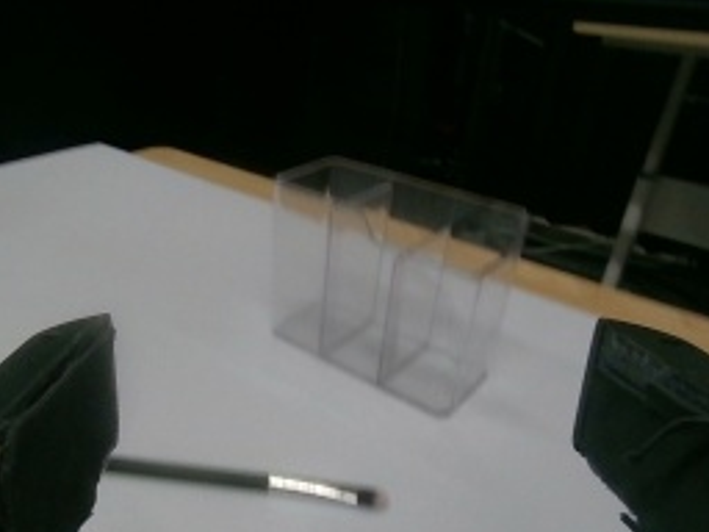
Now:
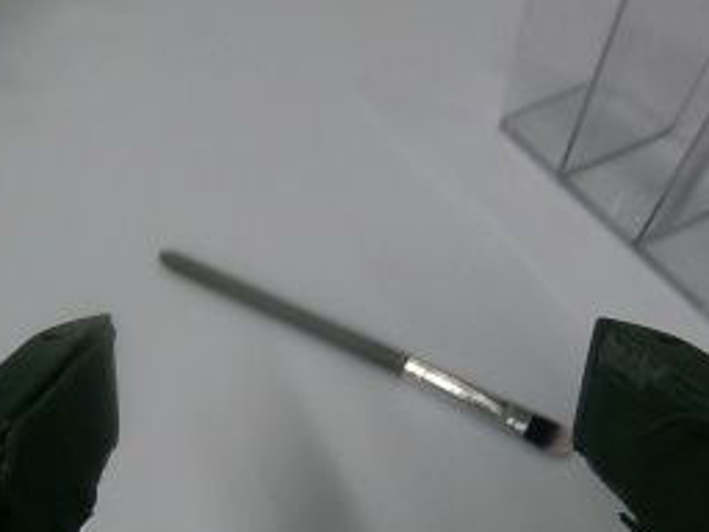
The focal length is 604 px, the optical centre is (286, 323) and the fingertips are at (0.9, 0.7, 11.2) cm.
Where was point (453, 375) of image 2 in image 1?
[298, 476]
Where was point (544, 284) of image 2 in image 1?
[334, 416]
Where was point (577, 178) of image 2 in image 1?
[332, 355]
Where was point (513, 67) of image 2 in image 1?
[273, 301]
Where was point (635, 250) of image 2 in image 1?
[379, 387]
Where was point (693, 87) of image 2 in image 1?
[375, 296]
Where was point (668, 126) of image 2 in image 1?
[369, 319]
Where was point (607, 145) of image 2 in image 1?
[339, 334]
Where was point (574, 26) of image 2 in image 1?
[303, 272]
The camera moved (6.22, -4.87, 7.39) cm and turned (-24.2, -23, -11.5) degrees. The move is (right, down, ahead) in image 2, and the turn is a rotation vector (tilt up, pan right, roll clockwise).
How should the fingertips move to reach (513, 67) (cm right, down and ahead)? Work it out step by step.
Match in image 1: (273, 301)
Lens distortion: small
Corrected for the turn = (273, 301) rotated by (24.2, 23, 11.5) degrees = (580, 34)
Parallax in x = 580 - 513 = 67 px
Pixels from centre = 580 - 286 = 294 px
Depth = (focal length * move right - pixels from centre * move ahead) / parallax = (604 * 6.22 - 294 * 7.39) / 67 = (3756.88 - 2172.66) / 67 = 1584.22 / 67 = 23.6 cm
Right of the camera = (x - centre x) * depth / focal length = (513 - 286) * 23.6 / 604 = 8.9 cm
Down from the camera = (y - centre y) * depth / focal length = (67 - 323) * 23.6 / 604 = -10.0 cm
From the fingertips = (right, down, depth) - fingertips = (8.9, -10.0, 23.6) - (0.9, 0.7, 11.2) = (8.0, -10.7, 12.4) cm
Between the fingers? no
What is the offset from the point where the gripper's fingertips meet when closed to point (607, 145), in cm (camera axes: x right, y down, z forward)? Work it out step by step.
Match in image 1: (339, 334)
Lens distortion: small
Corrected for the turn = (339, 334) rotated by (24.2, 23, 11.5) degrees = (653, 88)
Parallax in y = 88 - 145 = -57 px
Pixels from centre = 88 - 323 = -235 px
Depth = (focal length * move down - pixels from centre * move ahead) / parallax = (604 * (-4.87) - (-235) * 7.39) / (-57) = (-2941.48 - (-1736.65)) / (-57) = -1204.83 / (-57) = 21.1 cm
Right of the camera = (x - centre x) * depth / focal length = (607 - 286) * 21.1 / 604 = 11.2 cm
Down from the camera = (y - centre y) * depth / focal length = (145 - 323) * 21.1 / 604 = -6.2 cm
From the fingertips = (right, down, depth) - fingertips = (11.2, -6.2, 21.1) - (0.9, 0.7, 11.2) = (10.3, -6.9, 9.9) cm
Between the fingers? no
